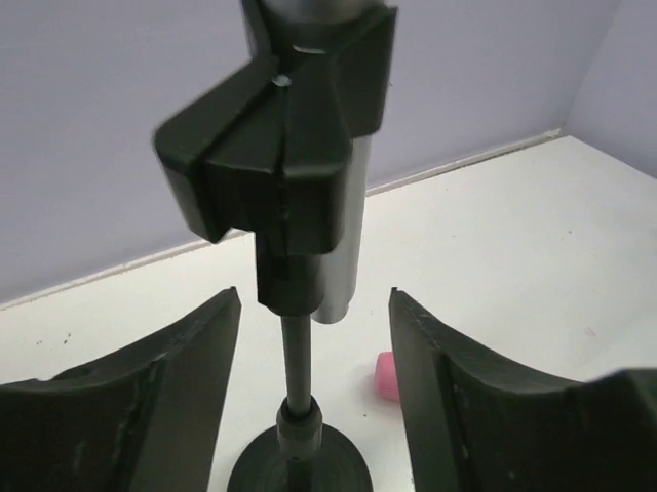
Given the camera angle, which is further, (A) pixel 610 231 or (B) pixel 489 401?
(A) pixel 610 231

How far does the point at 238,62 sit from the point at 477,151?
0.47 meters

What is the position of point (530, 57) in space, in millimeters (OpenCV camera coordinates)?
(316, -307, 631)

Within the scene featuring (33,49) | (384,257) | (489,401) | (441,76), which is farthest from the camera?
(441,76)

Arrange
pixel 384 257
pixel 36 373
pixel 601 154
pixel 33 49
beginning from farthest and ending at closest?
pixel 601 154 > pixel 384 257 > pixel 36 373 > pixel 33 49

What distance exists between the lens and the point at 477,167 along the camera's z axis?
26.48 inches

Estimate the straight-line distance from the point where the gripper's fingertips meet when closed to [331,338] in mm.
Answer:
270

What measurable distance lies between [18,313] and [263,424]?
0.946 feet

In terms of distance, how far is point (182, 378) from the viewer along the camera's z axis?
9.4 centimetres

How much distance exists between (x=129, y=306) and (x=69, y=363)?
0.08 meters

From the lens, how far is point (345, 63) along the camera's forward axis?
0.10 metres

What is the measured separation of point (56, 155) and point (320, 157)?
396mm

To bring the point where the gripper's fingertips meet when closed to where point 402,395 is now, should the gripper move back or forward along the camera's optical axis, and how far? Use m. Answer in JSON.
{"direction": "back", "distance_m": 0.018}

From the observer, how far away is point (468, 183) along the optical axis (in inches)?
24.95

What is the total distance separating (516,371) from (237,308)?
103 millimetres

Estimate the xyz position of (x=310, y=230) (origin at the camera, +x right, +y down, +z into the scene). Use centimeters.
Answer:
(-0.4, -0.4, 8.3)

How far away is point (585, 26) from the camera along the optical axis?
65.4cm

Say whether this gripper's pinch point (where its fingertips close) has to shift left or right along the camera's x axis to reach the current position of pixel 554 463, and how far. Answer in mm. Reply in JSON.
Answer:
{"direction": "right", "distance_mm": 33}

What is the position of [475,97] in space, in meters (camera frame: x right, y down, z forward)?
(0.225, -0.238, 0.621)

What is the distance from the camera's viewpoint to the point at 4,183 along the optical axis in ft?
1.19

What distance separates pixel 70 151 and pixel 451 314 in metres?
0.42

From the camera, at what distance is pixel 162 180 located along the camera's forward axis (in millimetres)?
441

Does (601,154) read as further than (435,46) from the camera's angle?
Yes

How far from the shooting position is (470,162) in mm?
685

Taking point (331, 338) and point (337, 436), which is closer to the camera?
point (337, 436)

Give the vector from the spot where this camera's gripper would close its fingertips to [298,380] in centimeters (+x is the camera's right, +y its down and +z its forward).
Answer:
(-0.8, 3.8, 2.7)

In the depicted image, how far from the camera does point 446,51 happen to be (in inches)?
21.02
